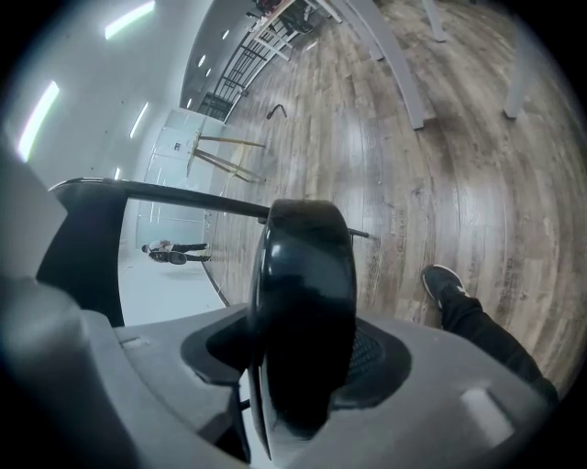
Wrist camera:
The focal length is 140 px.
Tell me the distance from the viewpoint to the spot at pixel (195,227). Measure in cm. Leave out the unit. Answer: 404.1
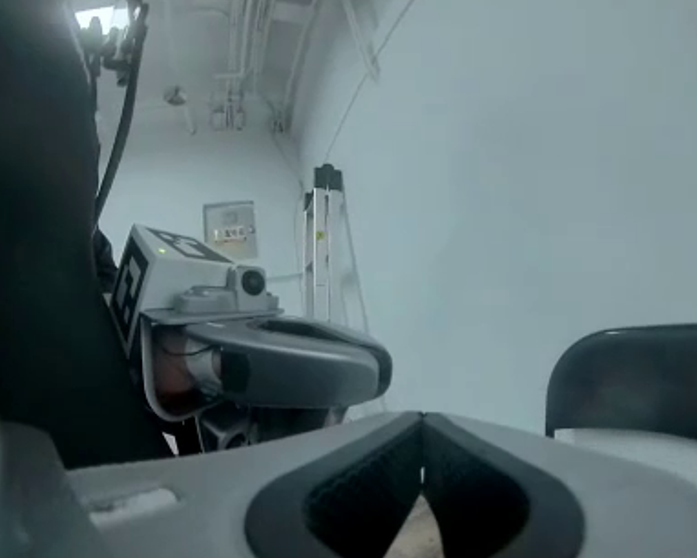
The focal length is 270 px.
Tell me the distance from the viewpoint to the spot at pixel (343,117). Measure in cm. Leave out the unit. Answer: 142.4
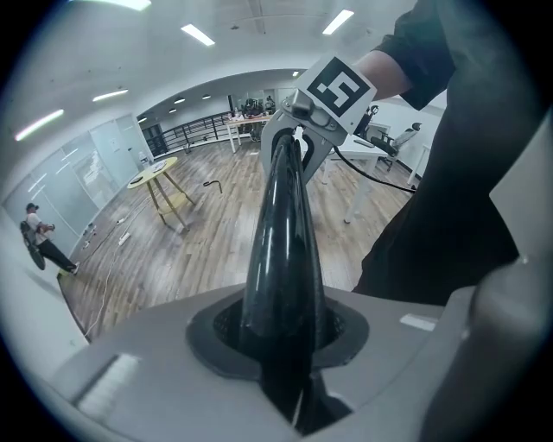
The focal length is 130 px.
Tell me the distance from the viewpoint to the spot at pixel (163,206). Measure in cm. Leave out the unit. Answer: 126.1
